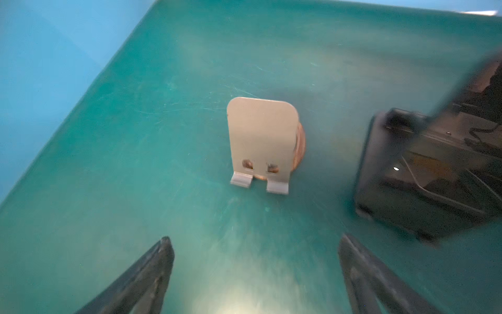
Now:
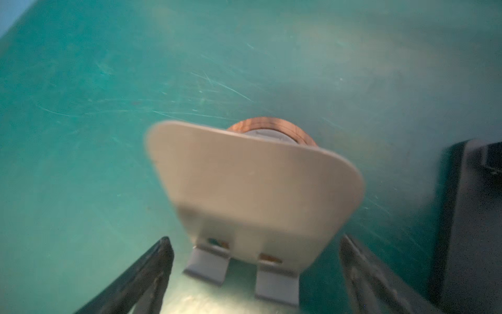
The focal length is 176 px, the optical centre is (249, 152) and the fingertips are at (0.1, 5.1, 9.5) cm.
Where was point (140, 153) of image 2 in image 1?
[198, 131]
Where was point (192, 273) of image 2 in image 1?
[234, 183]
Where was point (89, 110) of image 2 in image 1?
[165, 109]
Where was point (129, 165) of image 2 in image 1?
[192, 137]
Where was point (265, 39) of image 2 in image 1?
[268, 63]
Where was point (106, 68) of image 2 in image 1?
[172, 85]
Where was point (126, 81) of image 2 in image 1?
[186, 92]
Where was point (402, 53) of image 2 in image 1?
[349, 68]
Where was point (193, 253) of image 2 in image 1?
[234, 175]
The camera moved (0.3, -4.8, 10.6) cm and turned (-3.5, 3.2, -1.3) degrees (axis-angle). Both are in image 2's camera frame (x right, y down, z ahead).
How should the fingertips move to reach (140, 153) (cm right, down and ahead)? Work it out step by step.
Same point in image 1: (198, 131)
Lens distortion: small
Without the rotation = (198, 131) rotated by (3.5, -3.2, 1.3) degrees = (187, 118)
Shift in x = 187 - 140 = 47 px
Pixels from centre = 187 - 249 = -62 px
Depth = (focal length * move right - pixels from centre * move ahead) / shift = (176 * 0.3 - (-62) * 10.6) / 47 = (52.8 - (-657.2)) / 47 = 710 / 47 = 15.1 cm
Right of the camera = (x - centre x) * depth / focal length = (140 - 249) * 15.1 / 176 = -9.4 cm
Down from the camera = (y - centre y) * depth / focal length = (153 - 152) * 15.1 / 176 = 0.1 cm
From the fingertips = (right, down, depth) - fingertips = (-9.4, 0.1, 15.1) - (0.1, 5.1, 9.5) = (-9.5, -5.0, 5.6) cm
Between the fingers? no
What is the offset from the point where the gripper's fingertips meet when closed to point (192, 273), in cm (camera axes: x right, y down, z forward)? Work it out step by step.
Same point in image 1: (234, 183)
Lens distortion: small
Without the rotation = (234, 183) rotated by (3.5, -3.2, 1.3) degrees = (224, 172)
Shift in y = 172 - 273 = -101 px
Pixels from centre = 172 - 152 = 20 px
Depth = (focal length * move down - pixels from centre * move ahead) / shift = (176 * (-4.8) - 20 * 10.6) / (-101) = (-844.8 - 212) / (-101) = -1056.8 / (-101) = 10.5 cm
Right of the camera ≈ -3.4 cm
Down from the camera ≈ 6.7 cm
From the fingertips = (right, down, depth) - fingertips = (-3.4, 6.7, 10.5) - (0.1, 5.1, 9.5) = (-3.5, 1.6, 1.0) cm
Between the fingers? no
